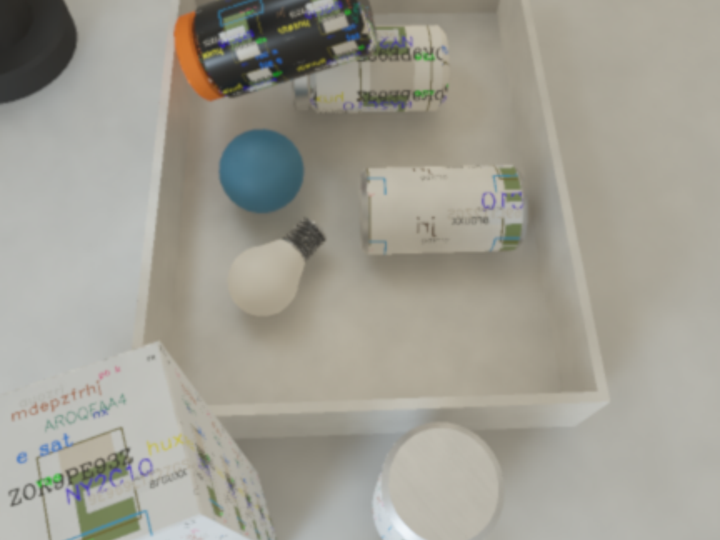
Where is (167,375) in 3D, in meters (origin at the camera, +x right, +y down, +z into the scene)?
(-0.060, 0.033, 0.225)

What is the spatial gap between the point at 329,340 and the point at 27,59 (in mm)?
355

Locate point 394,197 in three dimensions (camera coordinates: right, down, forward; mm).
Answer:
(25, -53, 510)

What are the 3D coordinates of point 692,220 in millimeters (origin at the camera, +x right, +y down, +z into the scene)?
(277, -41, 585)

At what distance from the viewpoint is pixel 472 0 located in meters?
0.654

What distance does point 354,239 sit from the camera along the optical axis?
56.8 cm

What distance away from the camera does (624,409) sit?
1.711 feet

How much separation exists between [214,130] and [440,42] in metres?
0.208

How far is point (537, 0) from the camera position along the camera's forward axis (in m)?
0.680

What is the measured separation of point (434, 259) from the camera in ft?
1.846

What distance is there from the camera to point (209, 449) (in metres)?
0.271

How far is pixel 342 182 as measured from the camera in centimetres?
58.9

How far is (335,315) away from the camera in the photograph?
1.778 feet

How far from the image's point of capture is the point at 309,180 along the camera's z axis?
589mm
